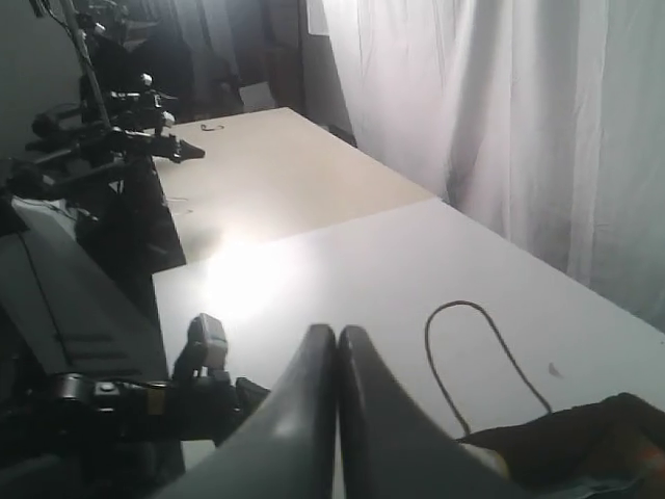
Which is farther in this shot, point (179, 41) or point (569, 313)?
point (179, 41)

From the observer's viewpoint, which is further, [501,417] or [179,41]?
[179,41]

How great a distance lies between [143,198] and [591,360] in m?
1.348

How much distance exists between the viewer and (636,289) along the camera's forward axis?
98.7cm

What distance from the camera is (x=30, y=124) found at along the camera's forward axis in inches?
100.02

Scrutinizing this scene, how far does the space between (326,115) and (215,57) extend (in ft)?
4.125

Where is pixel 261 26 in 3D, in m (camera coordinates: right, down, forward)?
(-0.493, -1.435, 3.653)

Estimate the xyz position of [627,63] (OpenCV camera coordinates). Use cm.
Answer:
(51.7, -28.8, 90.2)

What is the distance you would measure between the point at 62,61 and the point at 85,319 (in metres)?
1.510

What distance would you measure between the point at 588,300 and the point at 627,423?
1.922 feet

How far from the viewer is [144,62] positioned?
3.548m

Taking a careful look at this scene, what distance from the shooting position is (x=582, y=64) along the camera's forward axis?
100.4 cm

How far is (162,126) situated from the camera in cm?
174.6

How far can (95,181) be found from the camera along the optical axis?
67.88 inches

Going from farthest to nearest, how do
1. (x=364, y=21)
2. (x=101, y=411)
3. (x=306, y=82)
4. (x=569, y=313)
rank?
1. (x=306, y=82)
2. (x=364, y=21)
3. (x=569, y=313)
4. (x=101, y=411)

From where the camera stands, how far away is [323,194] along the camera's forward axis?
1.590 metres

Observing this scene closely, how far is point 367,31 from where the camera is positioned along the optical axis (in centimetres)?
220.3

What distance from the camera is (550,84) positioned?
3.641 ft

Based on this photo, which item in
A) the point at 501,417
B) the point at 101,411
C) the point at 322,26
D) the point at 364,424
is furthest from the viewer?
the point at 322,26

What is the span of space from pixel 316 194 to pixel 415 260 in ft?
1.781

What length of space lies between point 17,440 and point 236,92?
3.662 metres

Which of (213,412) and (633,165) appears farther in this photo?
(633,165)

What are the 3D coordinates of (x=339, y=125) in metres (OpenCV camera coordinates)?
(0.049, -0.600, 2.965)
